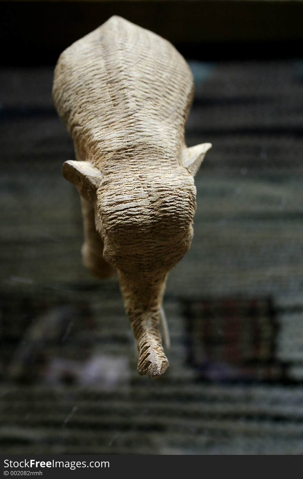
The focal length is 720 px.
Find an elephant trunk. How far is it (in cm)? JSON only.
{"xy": [145, 321], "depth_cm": 25.0}
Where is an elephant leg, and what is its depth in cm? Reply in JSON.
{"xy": [93, 244], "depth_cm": 29.6}
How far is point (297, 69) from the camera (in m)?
0.366
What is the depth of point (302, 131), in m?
0.367
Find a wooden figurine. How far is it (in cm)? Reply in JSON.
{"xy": [130, 165], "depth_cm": 23.3}
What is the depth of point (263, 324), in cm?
36.8
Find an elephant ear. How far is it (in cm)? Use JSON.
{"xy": [83, 177], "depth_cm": 24.1}
